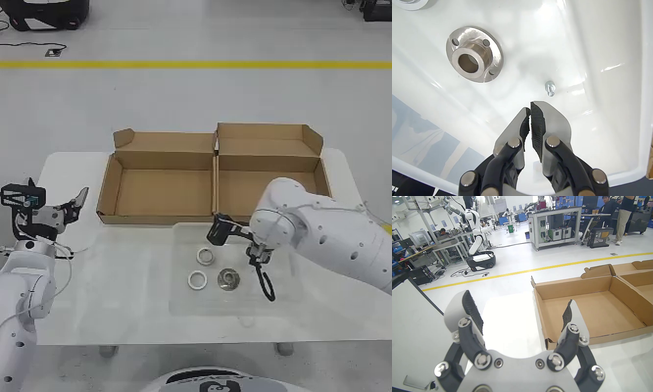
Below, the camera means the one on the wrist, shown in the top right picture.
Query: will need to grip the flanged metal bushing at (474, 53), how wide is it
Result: 5.1cm
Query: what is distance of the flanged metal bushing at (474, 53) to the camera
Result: 12.0cm
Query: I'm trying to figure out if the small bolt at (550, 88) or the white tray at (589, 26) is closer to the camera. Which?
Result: the white tray
